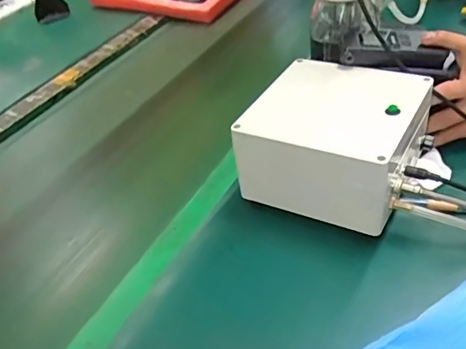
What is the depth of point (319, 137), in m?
0.468
